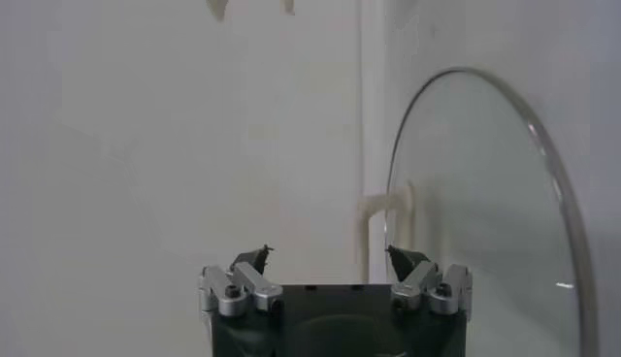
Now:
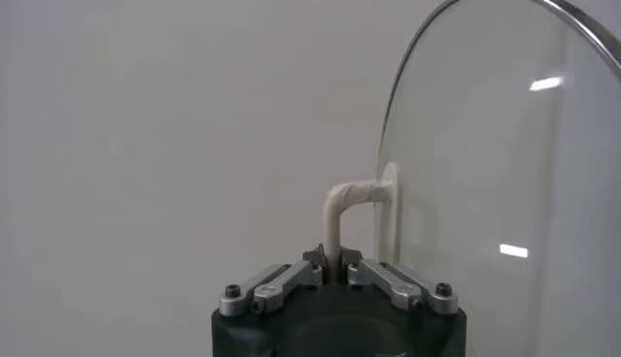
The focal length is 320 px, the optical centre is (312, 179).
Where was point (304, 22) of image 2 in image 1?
[115, 25]
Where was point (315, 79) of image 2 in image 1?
[130, 78]
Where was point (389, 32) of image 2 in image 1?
[198, 34]
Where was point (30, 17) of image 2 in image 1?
out of view
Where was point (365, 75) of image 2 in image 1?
[178, 73]
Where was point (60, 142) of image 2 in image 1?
out of view
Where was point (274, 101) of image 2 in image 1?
[88, 101]
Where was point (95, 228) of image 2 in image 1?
out of view
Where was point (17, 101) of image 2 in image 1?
out of view
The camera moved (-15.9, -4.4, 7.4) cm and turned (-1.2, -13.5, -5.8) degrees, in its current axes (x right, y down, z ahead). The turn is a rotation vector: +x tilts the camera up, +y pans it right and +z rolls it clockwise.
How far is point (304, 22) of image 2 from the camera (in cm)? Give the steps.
Match in image 1: (115, 25)
Lens distortion: small
With the camera's turn undone = (115, 25) rotated by (1.2, 13.5, 5.8) degrees = (220, 19)
Disparity in x = 220 - 304 = -84 px
Pixels from centre = 220 - 312 = -92 px
Depth = (focal length × move right - pixels from centre × move ahead) / disparity = (320 × (-15.9) - (-92) × 7.4) / (-84) = (-5088 - (-680.8)) / (-84) = -4407.2 / (-84) = 52.5 cm
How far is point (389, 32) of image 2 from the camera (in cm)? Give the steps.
Match in image 1: (198, 34)
Lens distortion: small
With the camera's turn undone = (198, 34) rotated by (1.2, 13.5, 5.8) degrees = (292, 26)
Disparity in x = 292 - 389 = -97 px
Pixels from centre = 292 - 312 = -20 px
Depth = (focal length × move right - pixels from centre × move ahead) / disparity = (320 × (-15.9) - (-20) × 7.4) / (-97) = (-5088 - (-148)) / (-97) = -4940 / (-97) = 50.9 cm
